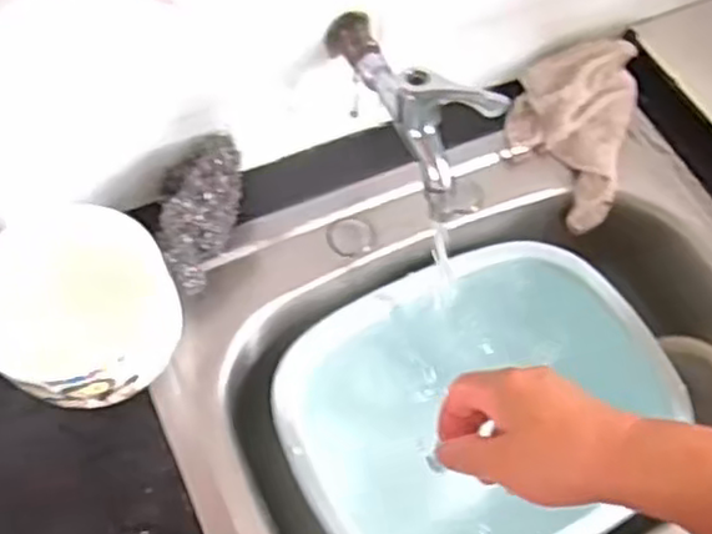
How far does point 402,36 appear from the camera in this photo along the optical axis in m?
0.660

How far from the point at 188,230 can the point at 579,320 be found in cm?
31.4

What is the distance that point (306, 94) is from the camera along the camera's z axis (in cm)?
65.9

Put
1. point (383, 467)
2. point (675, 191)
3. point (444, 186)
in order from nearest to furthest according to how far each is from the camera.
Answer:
point (444, 186), point (383, 467), point (675, 191)

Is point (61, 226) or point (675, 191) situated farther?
point (675, 191)

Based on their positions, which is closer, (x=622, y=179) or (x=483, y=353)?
(x=483, y=353)

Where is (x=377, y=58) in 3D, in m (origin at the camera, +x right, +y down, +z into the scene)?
(0.016, -0.149, 0.605)

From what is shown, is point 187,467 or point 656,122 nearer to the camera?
point 187,467

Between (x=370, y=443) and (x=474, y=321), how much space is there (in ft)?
0.425

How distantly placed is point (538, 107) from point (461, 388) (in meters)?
0.338

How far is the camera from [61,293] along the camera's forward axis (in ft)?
1.875

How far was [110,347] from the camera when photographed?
576 mm

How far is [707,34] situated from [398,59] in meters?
0.413

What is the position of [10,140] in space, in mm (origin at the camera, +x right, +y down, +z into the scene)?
(-248, -90, 620)

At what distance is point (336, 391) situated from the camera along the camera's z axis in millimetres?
651

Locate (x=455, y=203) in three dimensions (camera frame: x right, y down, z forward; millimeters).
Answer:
(84, -52, 697)

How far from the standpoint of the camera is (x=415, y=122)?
54.5 cm

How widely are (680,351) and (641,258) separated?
0.094 meters

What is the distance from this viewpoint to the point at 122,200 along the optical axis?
0.656 meters

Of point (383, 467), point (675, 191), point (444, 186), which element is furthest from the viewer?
point (675, 191)

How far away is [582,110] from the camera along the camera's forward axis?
0.714 meters

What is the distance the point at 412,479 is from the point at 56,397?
0.257 m

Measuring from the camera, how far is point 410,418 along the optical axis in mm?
634
